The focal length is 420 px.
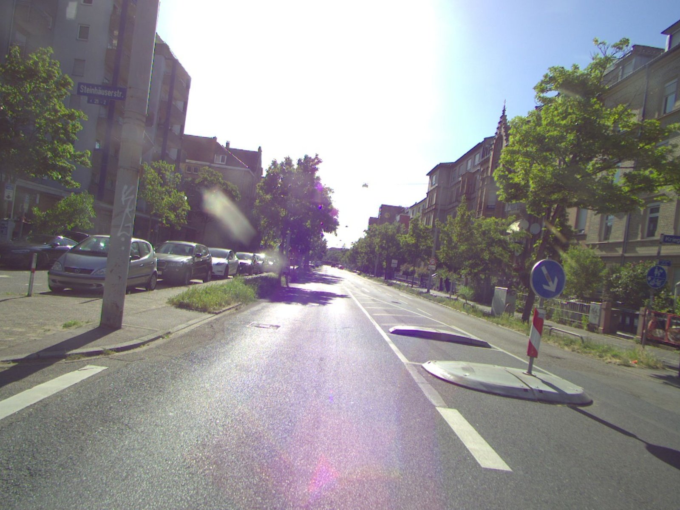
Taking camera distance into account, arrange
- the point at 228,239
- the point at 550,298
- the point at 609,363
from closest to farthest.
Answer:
1. the point at 550,298
2. the point at 609,363
3. the point at 228,239

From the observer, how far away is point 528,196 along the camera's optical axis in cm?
1734

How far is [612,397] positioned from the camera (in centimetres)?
687

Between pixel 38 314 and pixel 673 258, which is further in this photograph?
pixel 673 258

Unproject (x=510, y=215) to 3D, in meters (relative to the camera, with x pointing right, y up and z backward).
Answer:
(17.08, 3.81, -43.05)

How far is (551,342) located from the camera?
1416 centimetres

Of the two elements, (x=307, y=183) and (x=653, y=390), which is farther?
(x=307, y=183)

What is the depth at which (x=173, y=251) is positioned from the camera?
16096 millimetres

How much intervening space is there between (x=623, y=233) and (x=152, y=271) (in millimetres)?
28081

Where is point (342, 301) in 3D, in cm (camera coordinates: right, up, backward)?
(10, -193, -1804)

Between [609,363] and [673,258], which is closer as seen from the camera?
[609,363]

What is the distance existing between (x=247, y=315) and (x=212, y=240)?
54.1 metres

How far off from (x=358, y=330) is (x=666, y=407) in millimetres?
5719

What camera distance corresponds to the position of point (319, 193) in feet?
89.4

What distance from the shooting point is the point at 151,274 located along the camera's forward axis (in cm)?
1284

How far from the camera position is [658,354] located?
14.2 meters

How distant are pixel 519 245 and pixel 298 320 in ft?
104

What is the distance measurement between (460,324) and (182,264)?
10.4m

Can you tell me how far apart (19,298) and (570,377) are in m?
11.1

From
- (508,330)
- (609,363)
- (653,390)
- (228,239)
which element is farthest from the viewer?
(228,239)

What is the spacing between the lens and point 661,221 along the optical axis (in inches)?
977

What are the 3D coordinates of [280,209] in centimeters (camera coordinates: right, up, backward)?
(-372, 272, -2612)

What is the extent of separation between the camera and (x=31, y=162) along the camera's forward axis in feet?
71.8
